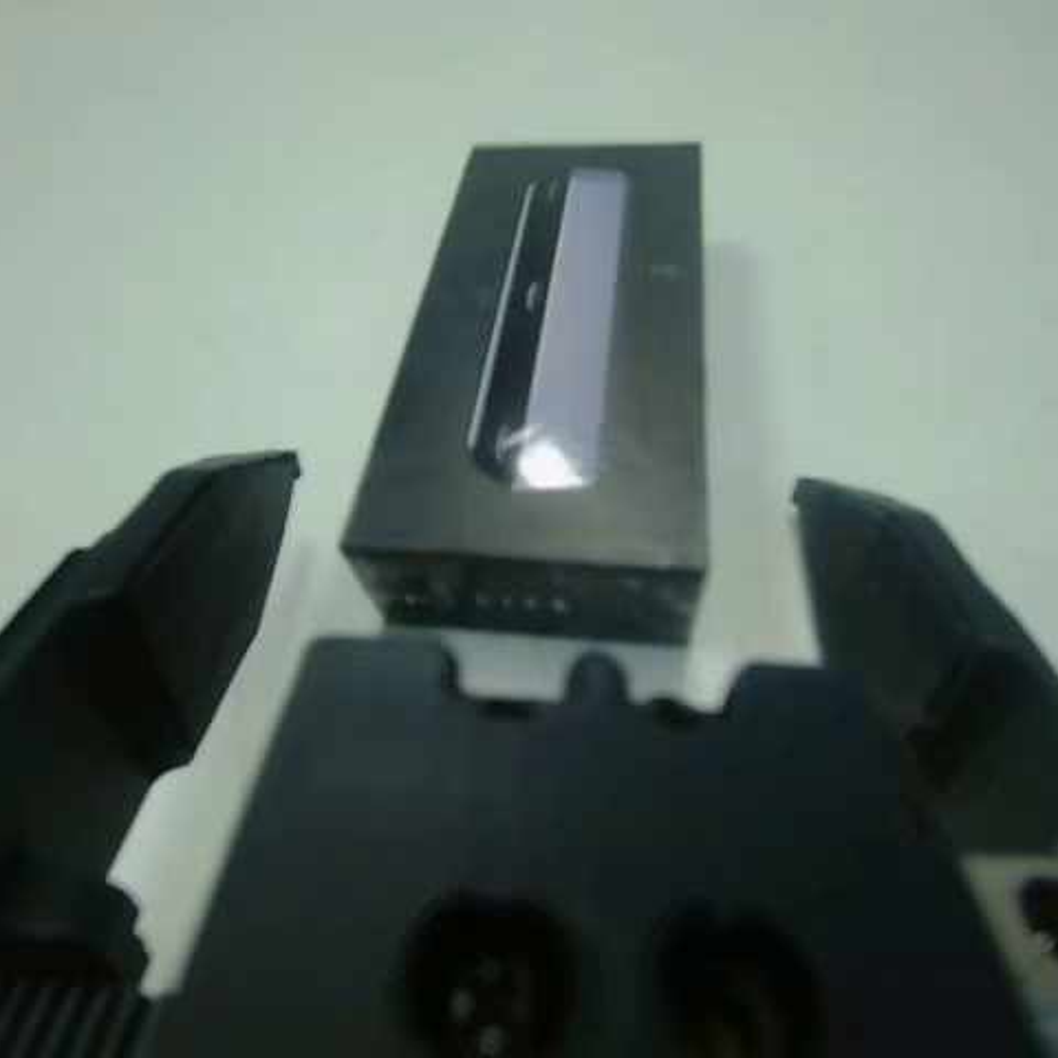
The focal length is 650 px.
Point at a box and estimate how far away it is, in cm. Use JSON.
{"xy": [530, 497], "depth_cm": 9.5}
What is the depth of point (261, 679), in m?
0.109
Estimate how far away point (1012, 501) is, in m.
0.116
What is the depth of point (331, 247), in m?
0.175
